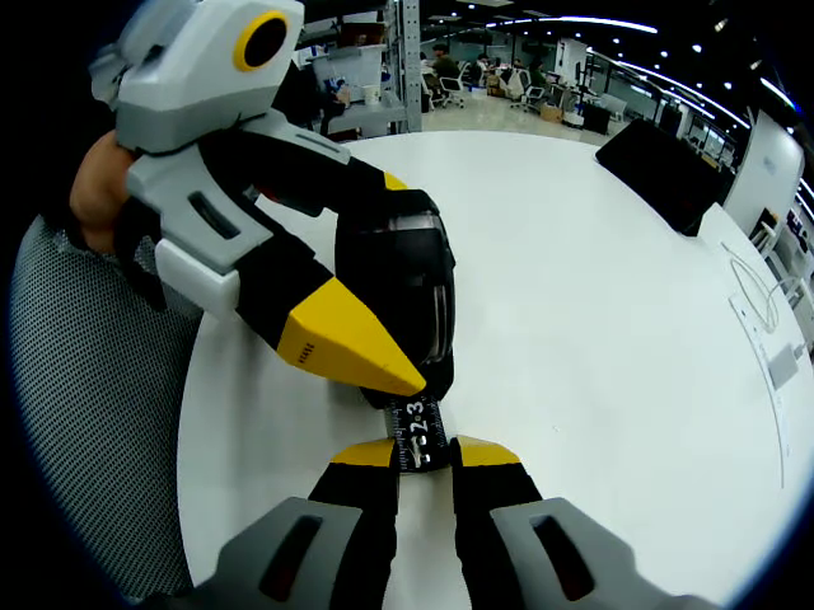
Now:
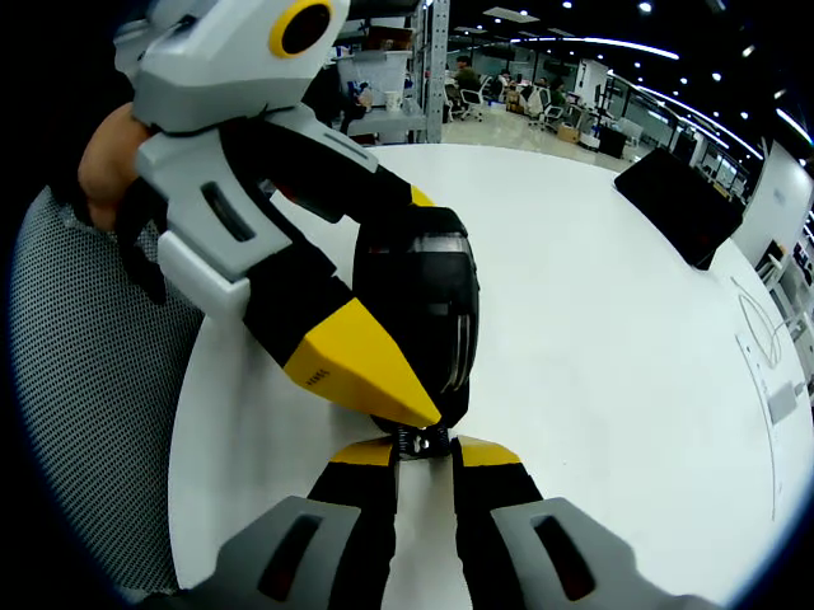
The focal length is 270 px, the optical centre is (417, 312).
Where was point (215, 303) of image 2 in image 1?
[209, 293]
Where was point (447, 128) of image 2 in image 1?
[428, 117]
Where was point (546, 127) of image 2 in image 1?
[528, 108]
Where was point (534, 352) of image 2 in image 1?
[524, 327]
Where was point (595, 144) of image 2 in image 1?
[580, 121]
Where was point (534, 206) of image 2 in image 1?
[517, 186]
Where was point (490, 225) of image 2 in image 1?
[473, 207]
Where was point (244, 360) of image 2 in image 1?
[243, 359]
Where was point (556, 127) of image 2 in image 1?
[539, 108]
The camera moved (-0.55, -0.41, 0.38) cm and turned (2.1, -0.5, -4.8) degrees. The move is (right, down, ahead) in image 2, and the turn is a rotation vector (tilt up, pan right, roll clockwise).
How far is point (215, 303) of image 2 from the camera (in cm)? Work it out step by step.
Same point in image 1: (209, 293)
Lens distortion: too large to triangulate
Depth ≈ 5.7 cm
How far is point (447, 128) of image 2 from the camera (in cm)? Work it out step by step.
Same point in image 1: (428, 117)
Lens distortion: too large to triangulate
Depth ≈ 297.5 cm
